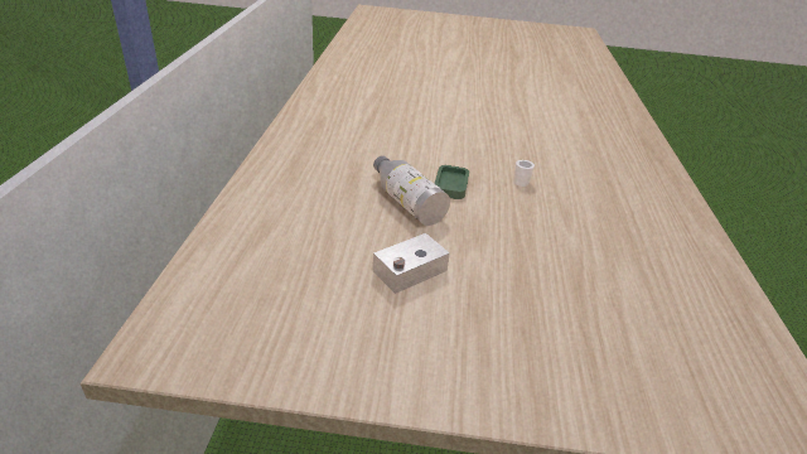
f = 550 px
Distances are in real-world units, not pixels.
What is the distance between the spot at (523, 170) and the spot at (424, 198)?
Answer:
0.236 m.
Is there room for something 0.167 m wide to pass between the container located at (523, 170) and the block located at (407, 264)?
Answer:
Yes.
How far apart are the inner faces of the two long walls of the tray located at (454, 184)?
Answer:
0.044 m.
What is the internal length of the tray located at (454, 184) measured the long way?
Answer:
0.075 m.
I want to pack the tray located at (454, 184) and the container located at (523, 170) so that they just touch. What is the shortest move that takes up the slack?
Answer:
0.083 m.
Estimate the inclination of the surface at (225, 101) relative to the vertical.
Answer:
0 deg.
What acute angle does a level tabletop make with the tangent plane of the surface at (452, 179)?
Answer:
0 deg.
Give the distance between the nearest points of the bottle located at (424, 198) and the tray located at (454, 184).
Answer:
0.028 m.
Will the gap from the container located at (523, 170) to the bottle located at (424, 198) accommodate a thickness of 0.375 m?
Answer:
No.
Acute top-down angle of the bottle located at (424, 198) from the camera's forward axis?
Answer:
36 deg.
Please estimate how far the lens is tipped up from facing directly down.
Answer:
55 deg.
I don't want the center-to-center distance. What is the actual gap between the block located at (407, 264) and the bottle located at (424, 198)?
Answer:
0.053 m.
